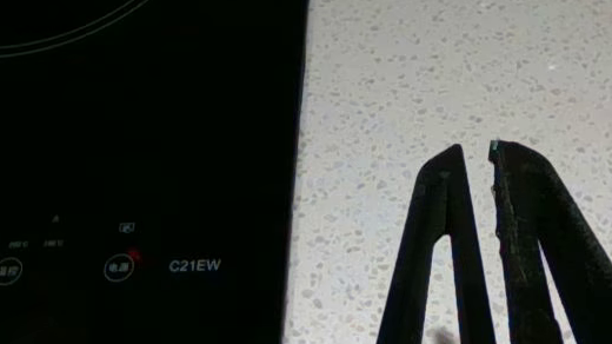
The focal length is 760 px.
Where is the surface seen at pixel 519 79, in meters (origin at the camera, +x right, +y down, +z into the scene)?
(0.098, -0.042, 0.335)

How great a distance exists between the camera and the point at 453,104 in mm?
334

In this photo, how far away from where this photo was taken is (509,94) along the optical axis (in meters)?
0.332

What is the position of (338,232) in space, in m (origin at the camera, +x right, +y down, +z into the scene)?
(0.015, 0.025, 0.310)

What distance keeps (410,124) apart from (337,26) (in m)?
0.068

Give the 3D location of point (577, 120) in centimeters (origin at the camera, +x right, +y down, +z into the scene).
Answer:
(11.9, -2.3, 31.9)

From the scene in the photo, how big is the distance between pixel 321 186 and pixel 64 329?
113 mm

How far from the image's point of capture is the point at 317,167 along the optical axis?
0.327 m

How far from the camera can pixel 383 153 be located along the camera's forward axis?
326mm

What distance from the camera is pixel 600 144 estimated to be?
0.311 m

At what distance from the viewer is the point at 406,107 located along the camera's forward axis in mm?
337

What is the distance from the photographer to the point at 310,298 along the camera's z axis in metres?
0.297

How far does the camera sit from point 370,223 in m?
0.309

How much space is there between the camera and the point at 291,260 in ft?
1.004
